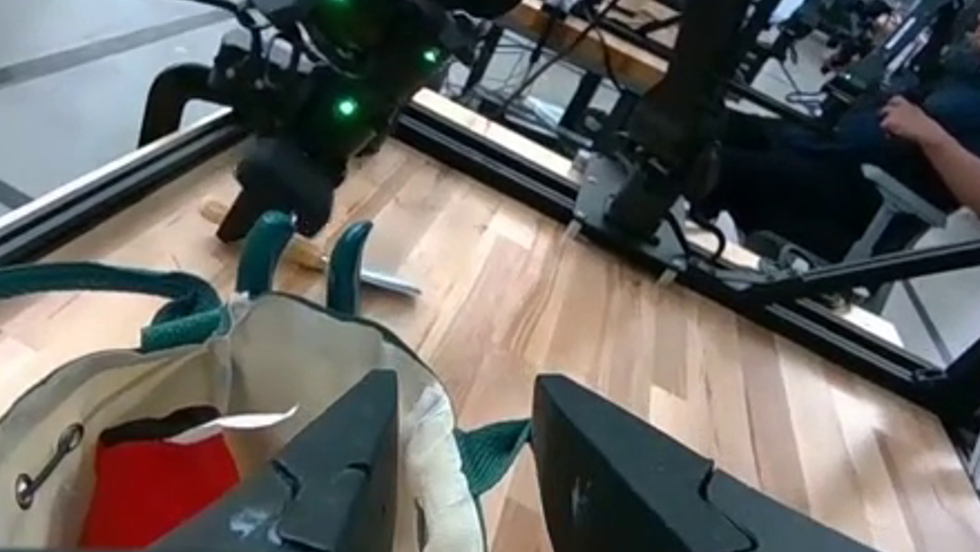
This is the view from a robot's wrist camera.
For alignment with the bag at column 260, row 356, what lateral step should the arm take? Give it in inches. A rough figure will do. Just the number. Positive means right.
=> -3
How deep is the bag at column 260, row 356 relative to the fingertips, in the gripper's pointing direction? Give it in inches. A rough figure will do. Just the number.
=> 6
